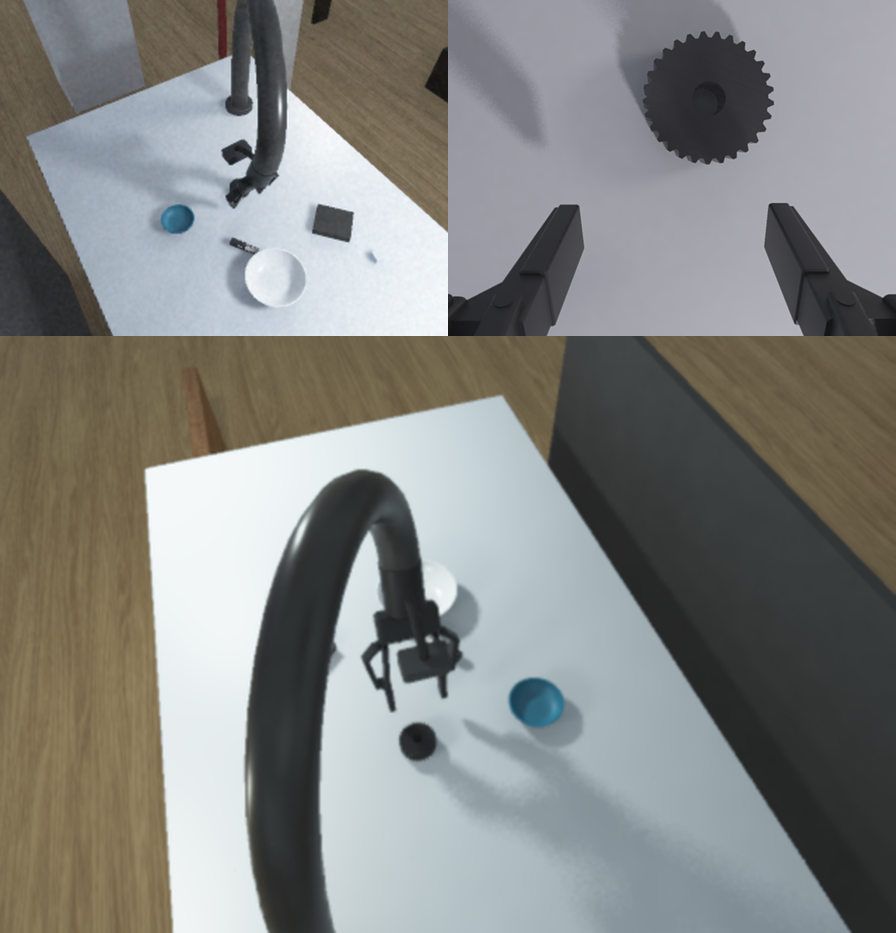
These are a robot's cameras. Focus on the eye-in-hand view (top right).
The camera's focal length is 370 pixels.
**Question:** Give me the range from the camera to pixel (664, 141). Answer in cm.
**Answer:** 17.9 cm

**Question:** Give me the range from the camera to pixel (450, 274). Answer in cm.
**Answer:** 17.8 cm

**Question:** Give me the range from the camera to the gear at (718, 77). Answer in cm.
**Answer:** 15.7 cm

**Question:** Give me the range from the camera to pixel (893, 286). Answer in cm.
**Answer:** 18.9 cm

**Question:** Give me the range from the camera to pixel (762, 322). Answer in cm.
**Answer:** 18.7 cm

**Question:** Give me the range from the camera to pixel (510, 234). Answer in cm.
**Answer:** 17.8 cm

